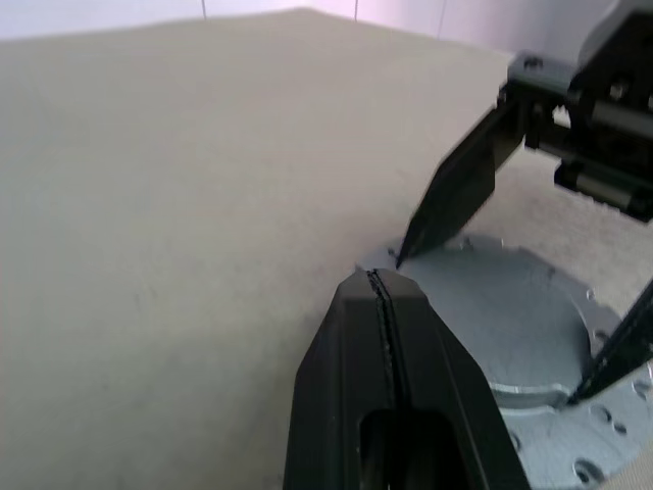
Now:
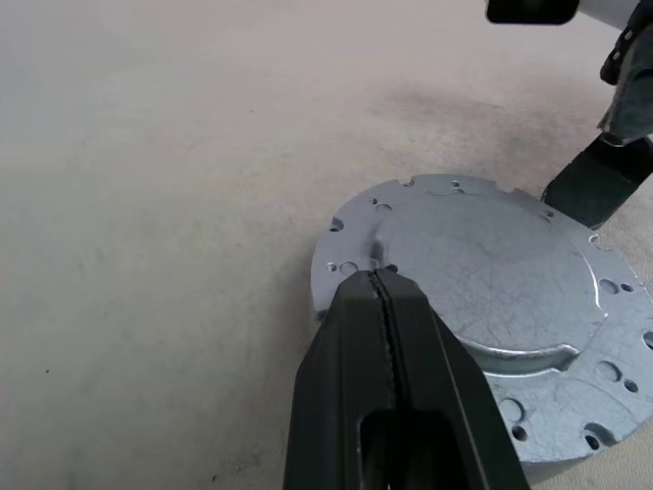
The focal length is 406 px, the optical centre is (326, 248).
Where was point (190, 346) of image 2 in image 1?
[226, 368]
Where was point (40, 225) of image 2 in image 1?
[101, 254]
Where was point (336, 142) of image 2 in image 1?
[365, 192]
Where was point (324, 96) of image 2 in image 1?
[356, 150]
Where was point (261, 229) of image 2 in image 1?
[294, 267]
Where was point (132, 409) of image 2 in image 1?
[173, 421]
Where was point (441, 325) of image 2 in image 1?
on the gripper
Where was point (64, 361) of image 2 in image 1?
[116, 375]
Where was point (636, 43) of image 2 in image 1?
moved
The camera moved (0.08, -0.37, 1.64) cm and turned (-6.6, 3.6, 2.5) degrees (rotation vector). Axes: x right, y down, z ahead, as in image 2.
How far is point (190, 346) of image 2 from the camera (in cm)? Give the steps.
Same point in image 1: (226, 368)
Lens distortion: small
Without the rotation = (226, 368) rotated by (6.6, -3.6, -2.5) degrees = (206, 325)
Disparity in y = 325 − 346 = -21 px
Pixels from centre = 325 − 248 = 77 px
Depth = (focal length × move down − pixels from centre × move ahead) ÷ disparity = (406 × (-0.37) − 77 × 1.64) ÷ (-21) = (-150.22 − 126.28) ÷ (-21) = -276.5 ÷ (-21) = 13.2 cm
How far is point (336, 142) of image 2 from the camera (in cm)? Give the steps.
Same point in image 1: (365, 192)
Lens distortion: small
Without the rotation = (365, 192) rotated by (6.6, -3.6, -2.5) degrees = (336, 143)
Disparity in y = 143 − 142 = 1 px, too small to triangulate
Estimated depth ≈ 22.7 cm
